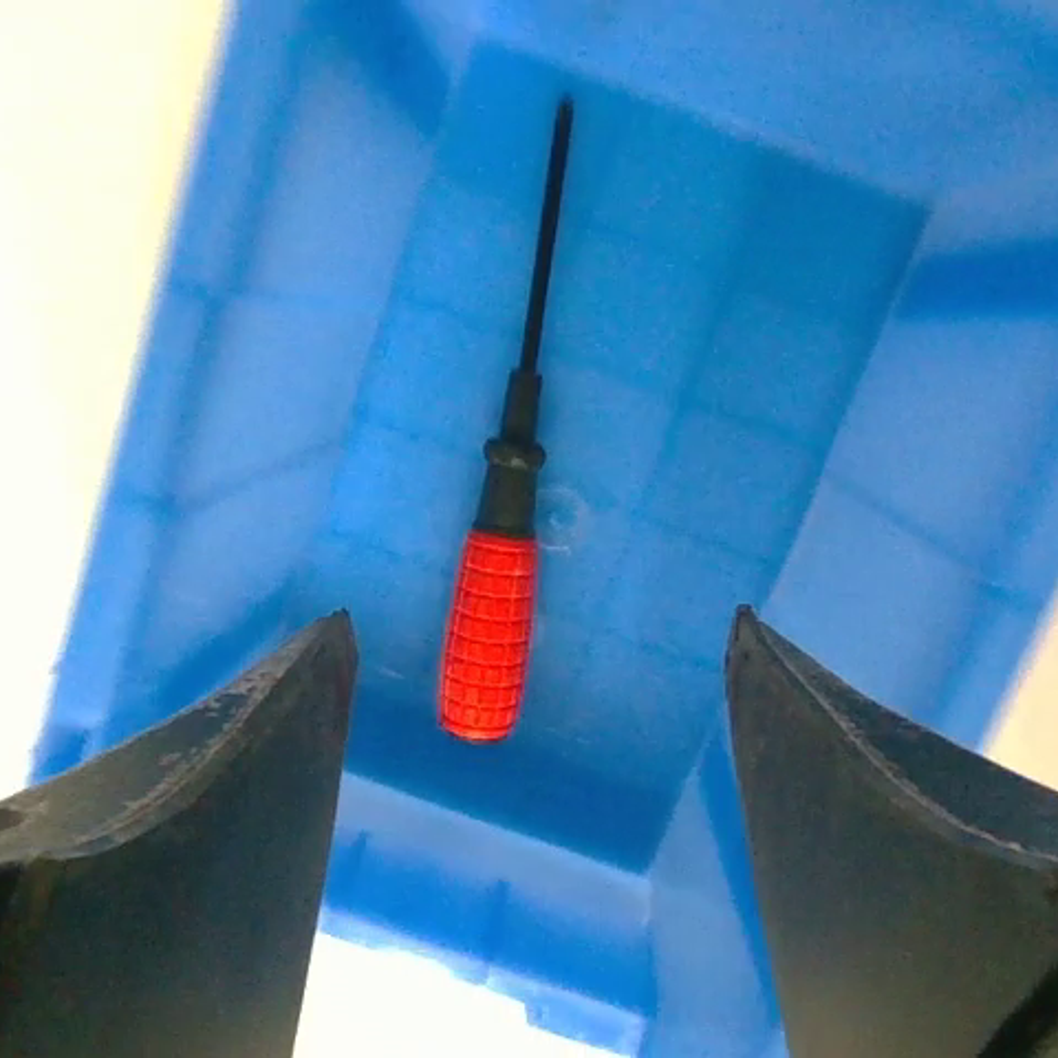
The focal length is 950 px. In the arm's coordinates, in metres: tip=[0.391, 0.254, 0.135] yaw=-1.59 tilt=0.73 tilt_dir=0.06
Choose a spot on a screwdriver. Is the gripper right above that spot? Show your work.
Screwdriver: pixel (492, 596)
Where the gripper would land: (569, 519)
Error right in the picture ≈ -0.020 m
Error up in the picture ≈ -0.018 m
Picture right, in the arm's axes = (cos(yaw), sin(yaw)) = (cos(-1.59), sin(-1.59)) = (-0.019, -1.000)
Picture up, in the arm's axes = (-sin(yaw), cos(yaw)) = (1.000, -0.019)
Move = error right · picture right + error up · picture up = -0.020 · (-0.019, -1.000) + (-0.018) · (1.000, -0.019) = (-0.018, 0.020) m
Goal = tip + move = (0.391, 0.254) + (-0.018, 0.020) = (0.373, 0.274) m
Length of the move = √((-0.018)² + 0.020²) = 0.027 m
Lined up (within 0.02 m)? 0.027 ≥ 0.02, so no
